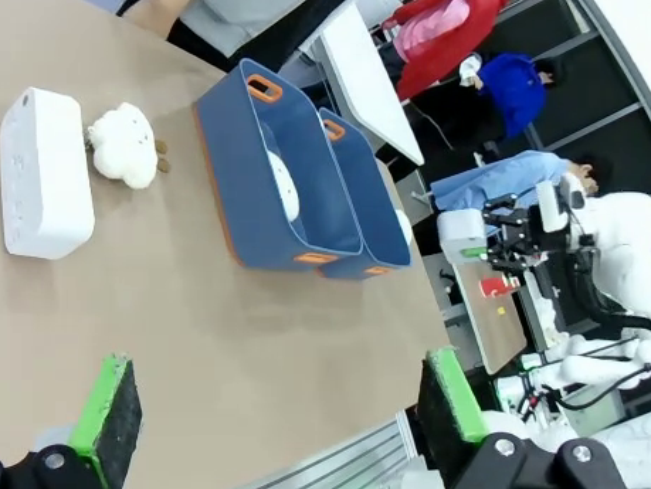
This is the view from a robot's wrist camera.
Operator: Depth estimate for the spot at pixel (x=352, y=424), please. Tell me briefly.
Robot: Looks like 71.6 centimeters.
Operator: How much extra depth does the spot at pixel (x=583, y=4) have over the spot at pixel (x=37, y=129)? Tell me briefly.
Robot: About 415.2 centimeters further away.
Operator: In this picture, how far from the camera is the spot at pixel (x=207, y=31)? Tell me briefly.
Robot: 79.7 centimeters.
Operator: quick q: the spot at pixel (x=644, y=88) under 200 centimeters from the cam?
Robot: No
